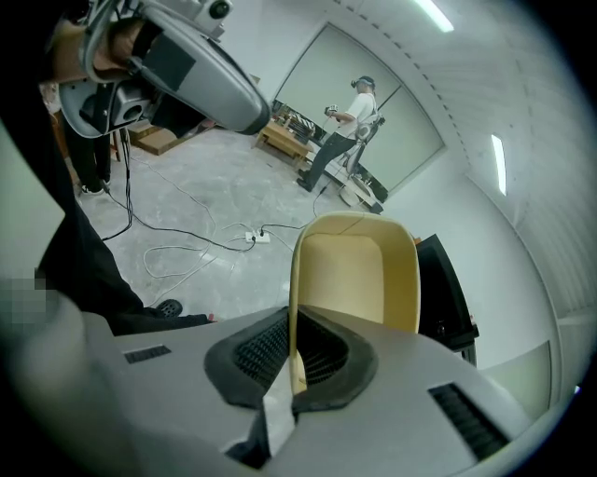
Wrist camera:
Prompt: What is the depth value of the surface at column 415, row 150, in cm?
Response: 231.6 cm.

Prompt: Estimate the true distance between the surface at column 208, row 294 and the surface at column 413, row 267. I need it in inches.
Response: It's about 41.3 in.

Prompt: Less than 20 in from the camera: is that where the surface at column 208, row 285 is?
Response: Nope.

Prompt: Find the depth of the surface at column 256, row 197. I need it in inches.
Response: The camera is 60.2 in from the surface at column 256, row 197.

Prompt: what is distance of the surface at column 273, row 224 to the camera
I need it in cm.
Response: 145.3 cm, roughly.

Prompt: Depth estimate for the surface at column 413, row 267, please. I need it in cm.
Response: I'd estimate 12.1 cm.

